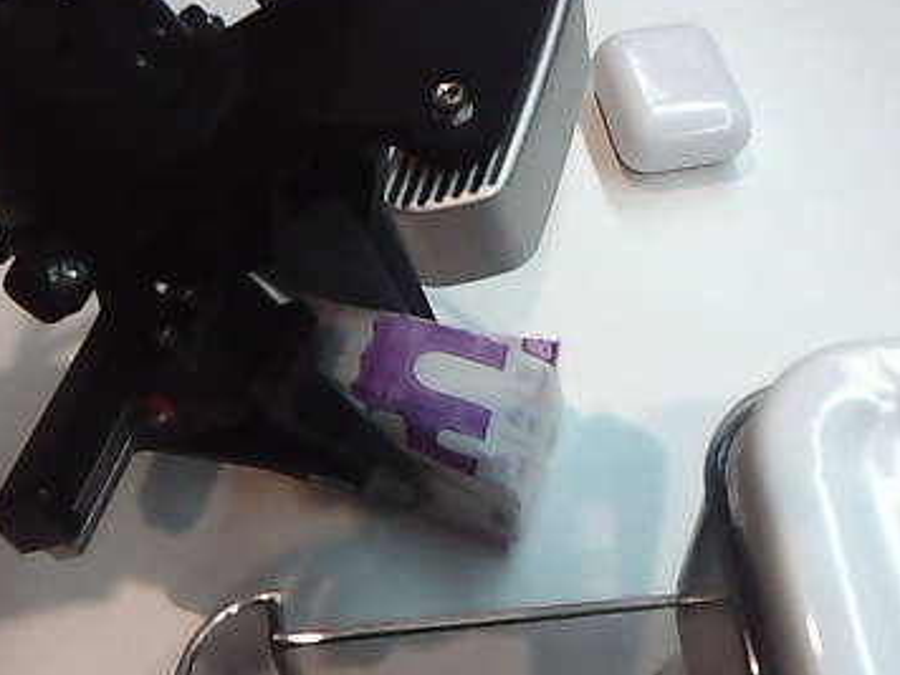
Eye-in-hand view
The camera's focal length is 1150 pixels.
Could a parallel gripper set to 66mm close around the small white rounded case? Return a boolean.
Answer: true
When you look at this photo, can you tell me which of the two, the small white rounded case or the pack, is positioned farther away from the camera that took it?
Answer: The small white rounded case is further away.
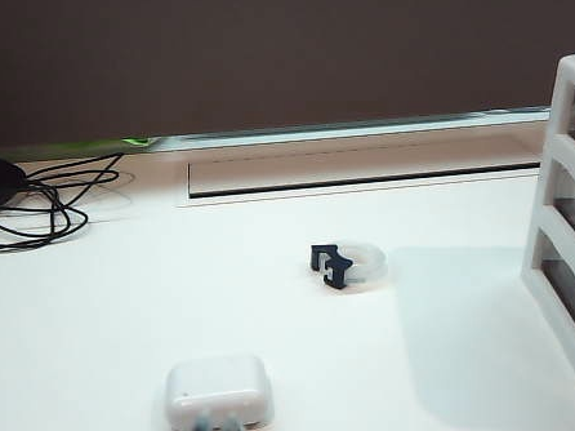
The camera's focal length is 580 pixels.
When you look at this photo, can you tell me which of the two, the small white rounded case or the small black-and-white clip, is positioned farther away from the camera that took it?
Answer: The small black-and-white clip is further away.
